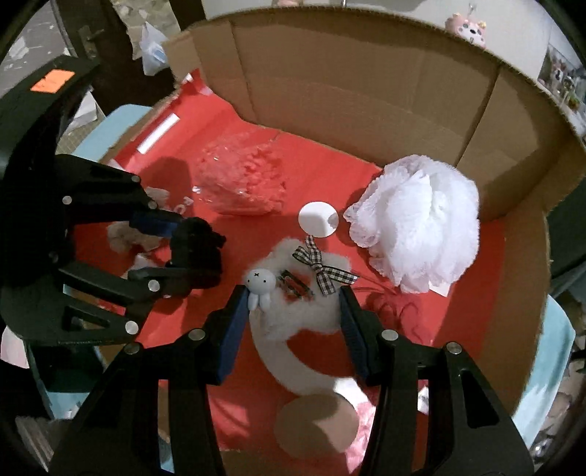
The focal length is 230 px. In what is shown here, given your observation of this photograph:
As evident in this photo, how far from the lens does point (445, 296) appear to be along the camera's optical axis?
0.14 metres

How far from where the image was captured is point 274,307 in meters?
0.12

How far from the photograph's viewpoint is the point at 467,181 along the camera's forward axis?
107 millimetres

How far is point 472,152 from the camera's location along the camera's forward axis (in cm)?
11.5

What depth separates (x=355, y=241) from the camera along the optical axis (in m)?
0.14

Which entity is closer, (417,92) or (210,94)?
(417,92)

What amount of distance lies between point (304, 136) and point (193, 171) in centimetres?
12.1

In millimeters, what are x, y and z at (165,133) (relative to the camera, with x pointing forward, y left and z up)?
(204, 139, 111)

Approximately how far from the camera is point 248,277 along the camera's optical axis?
4.62 inches

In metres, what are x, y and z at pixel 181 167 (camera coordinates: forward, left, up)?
(0.212, 0.115, 0.070)

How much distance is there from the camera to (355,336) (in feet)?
0.26

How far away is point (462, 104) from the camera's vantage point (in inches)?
3.76

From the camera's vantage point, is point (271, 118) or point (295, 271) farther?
point (271, 118)

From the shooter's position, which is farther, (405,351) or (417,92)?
(417,92)

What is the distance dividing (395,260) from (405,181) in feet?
0.15

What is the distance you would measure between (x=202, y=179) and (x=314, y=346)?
140 millimetres

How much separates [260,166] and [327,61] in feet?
0.32

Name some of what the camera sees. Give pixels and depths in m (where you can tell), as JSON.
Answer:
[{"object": "white fluffy plush", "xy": [304, 311], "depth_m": 0.113}, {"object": "ball", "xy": [421, 223], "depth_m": 0.104}, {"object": "teal tablecloth", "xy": [557, 366]}]
